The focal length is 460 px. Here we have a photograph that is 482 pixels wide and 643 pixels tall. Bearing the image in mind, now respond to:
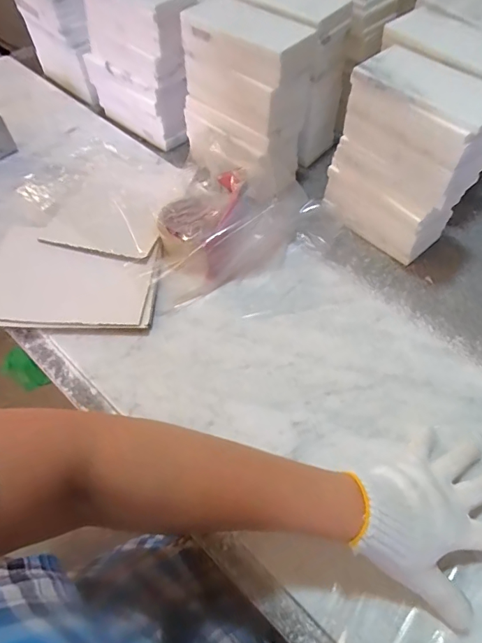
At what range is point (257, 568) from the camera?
0.38 meters

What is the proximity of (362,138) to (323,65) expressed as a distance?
0.15 m

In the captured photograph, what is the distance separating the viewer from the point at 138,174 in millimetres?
684

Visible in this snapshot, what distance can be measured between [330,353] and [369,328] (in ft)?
0.20

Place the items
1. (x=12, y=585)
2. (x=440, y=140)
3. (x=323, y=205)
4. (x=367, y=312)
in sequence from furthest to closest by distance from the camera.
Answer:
(x=323, y=205), (x=367, y=312), (x=440, y=140), (x=12, y=585)

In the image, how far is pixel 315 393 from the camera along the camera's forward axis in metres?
0.47

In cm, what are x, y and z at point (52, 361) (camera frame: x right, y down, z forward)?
(-21.2, 4.6, 52.5)

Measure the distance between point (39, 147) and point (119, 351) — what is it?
0.45m

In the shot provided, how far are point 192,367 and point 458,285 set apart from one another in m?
0.35

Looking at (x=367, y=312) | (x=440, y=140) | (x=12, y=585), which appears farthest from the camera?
(x=367, y=312)

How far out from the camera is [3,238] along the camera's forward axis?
62.2 centimetres

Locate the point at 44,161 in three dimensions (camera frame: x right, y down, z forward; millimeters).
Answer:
(-300, -244, 731)

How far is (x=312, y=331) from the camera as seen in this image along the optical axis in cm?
51.8

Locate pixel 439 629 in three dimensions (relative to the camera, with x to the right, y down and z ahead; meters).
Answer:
(0.160, 0.247, 0.345)

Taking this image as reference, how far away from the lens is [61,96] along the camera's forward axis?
33.76 inches

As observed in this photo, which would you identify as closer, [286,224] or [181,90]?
[286,224]

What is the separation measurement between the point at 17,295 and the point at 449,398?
512 mm

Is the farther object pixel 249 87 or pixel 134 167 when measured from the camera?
pixel 134 167

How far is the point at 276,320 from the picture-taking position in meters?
0.53

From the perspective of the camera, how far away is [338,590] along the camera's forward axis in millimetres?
363

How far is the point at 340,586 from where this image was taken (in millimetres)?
365

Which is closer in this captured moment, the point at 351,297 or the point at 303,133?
the point at 351,297

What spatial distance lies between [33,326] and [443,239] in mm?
546
